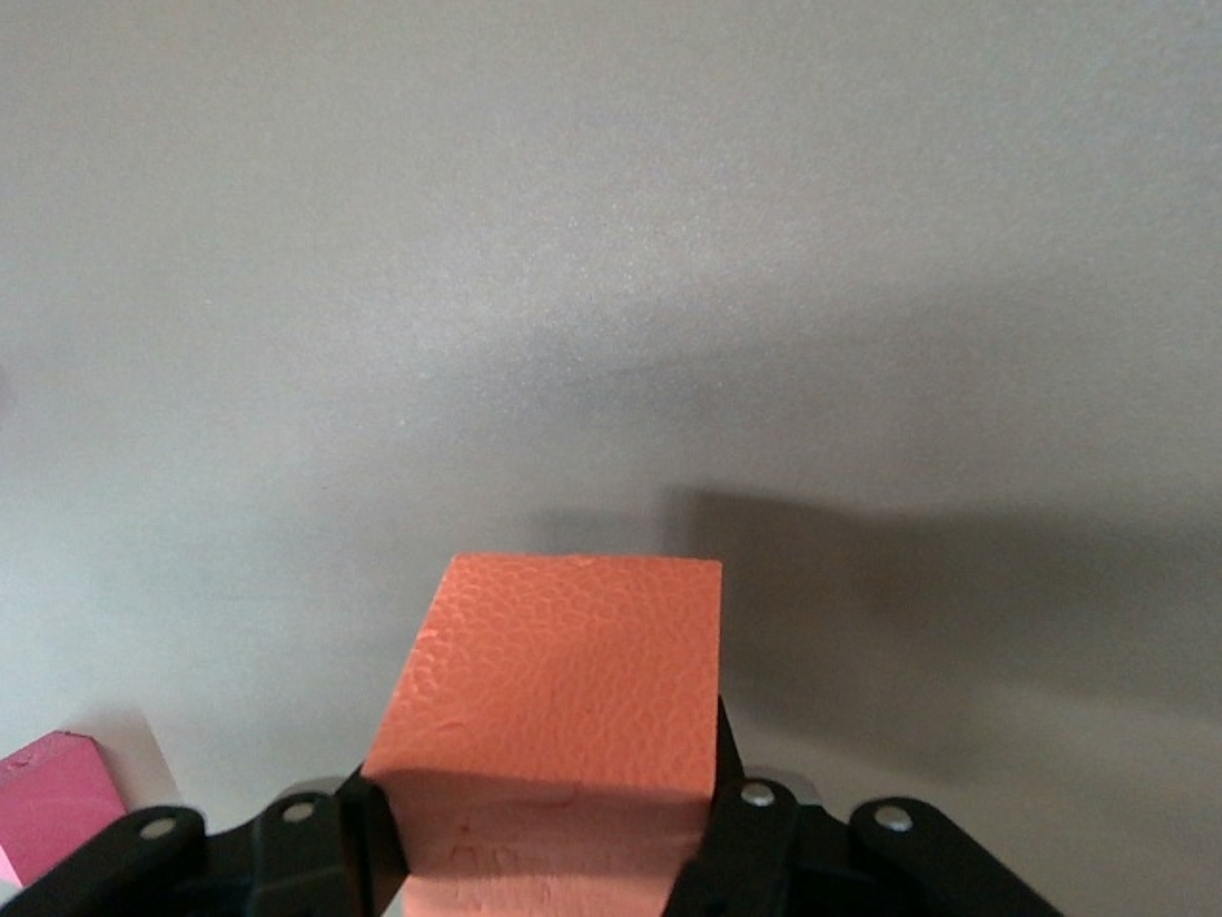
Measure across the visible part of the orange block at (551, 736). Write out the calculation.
Actual size ~ 5.5 cm
Opposite edges: (379, 734), (715, 739)
Size in pixels = sqrt((715 - 379)**2 + (739 - 734)**2) = 336 px
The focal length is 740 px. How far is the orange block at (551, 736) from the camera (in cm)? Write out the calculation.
Depth = focal length * actual size / size in pixels = 740 * 5.5 / 336 = 12.1 cm
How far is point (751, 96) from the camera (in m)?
0.16
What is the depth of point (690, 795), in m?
0.11
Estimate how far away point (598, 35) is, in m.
0.17
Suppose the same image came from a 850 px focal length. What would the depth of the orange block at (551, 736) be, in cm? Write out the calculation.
Depth = focal length * actual size / size in pixels = 850 * 5.5 / 336 = 13.9 cm
